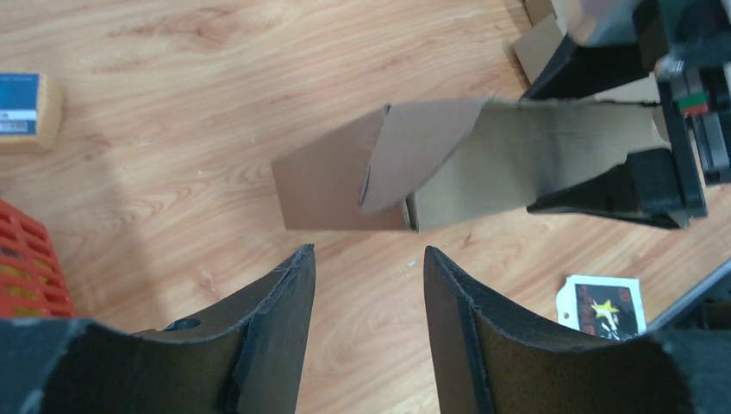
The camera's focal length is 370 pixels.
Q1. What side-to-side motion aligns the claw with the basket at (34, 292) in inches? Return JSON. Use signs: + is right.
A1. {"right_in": -10}

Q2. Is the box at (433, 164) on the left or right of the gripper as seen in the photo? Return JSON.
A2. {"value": "right"}

